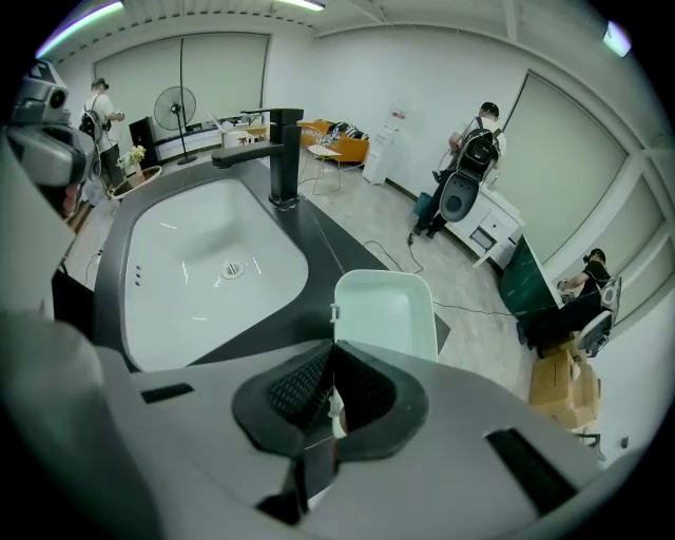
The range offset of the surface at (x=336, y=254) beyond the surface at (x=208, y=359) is 13 cm.
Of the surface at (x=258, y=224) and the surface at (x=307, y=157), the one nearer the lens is the surface at (x=258, y=224).
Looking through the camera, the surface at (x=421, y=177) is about 208 cm away.
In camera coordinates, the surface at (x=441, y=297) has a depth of 123 cm.
